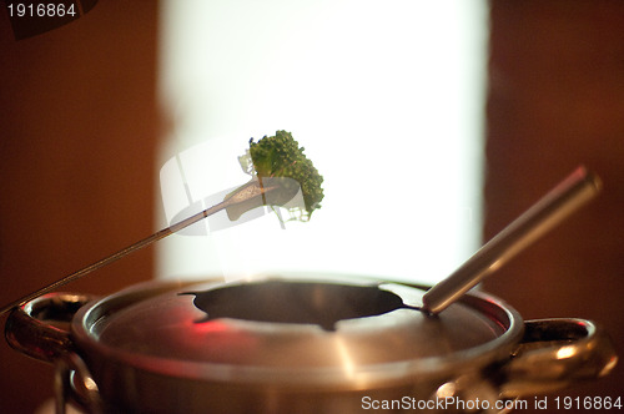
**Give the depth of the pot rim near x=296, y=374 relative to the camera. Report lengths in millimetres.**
Roughly 231mm from the viewpoint.

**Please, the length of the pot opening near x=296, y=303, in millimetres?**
I'd guess 112mm.

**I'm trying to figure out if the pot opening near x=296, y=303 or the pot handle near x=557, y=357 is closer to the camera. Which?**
The pot handle is the nearer one.

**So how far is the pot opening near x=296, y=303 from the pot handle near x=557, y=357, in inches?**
It's about 4.8in.

